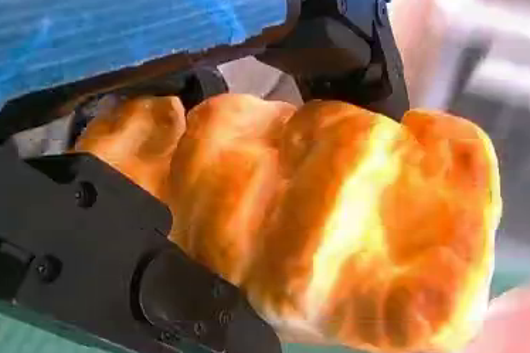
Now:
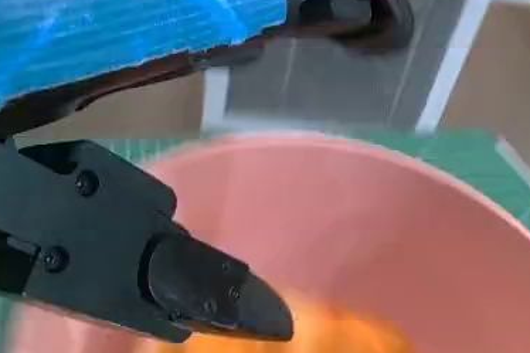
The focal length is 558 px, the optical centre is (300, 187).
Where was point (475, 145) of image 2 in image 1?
out of view
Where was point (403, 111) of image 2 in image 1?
out of view
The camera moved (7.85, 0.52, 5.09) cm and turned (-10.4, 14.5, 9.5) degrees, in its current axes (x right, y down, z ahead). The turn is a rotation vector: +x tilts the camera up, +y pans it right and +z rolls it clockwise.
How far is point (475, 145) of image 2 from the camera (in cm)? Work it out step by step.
In image 1: out of view, so can't triangulate
Depth by eye ≈ 44.4 cm
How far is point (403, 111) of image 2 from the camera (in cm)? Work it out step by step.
In image 1: out of view, so can't triangulate
Depth by eye ≈ 136.6 cm
